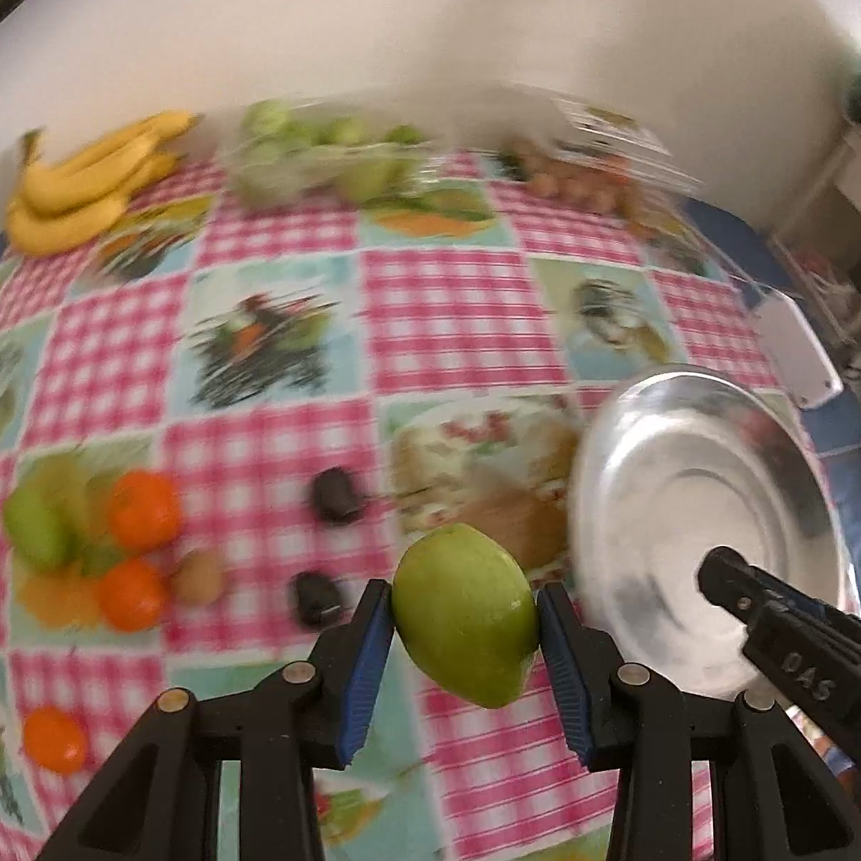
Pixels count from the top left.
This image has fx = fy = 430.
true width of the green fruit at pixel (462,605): 3.7 centimetres.
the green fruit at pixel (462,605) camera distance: 10.2 centimetres.
